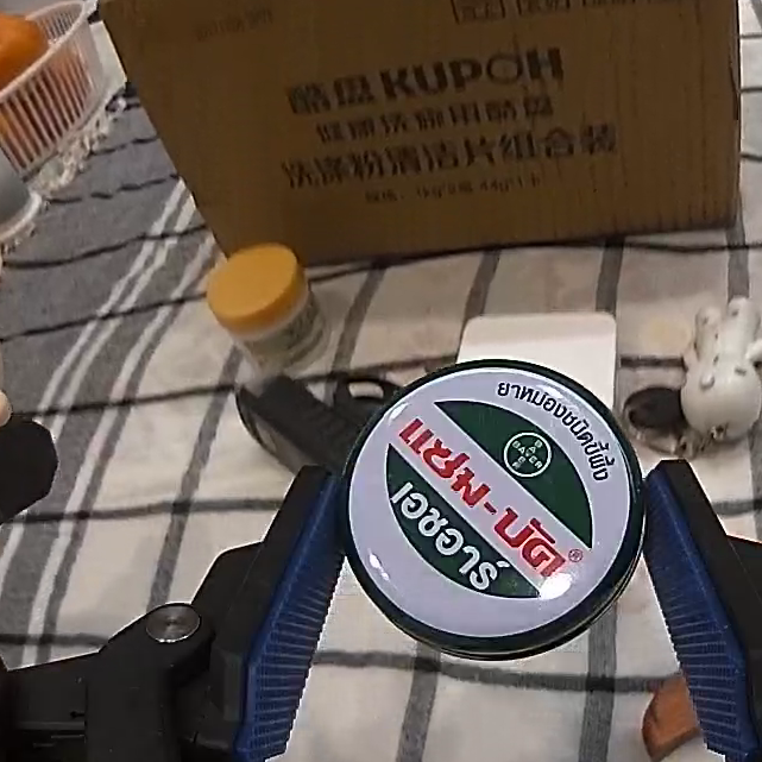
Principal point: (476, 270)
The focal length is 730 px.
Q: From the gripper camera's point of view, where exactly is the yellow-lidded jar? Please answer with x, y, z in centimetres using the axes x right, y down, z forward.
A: -8.4, 0.5, 26.5
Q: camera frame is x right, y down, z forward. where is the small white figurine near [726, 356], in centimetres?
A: 7.5, 2.0, 22.3
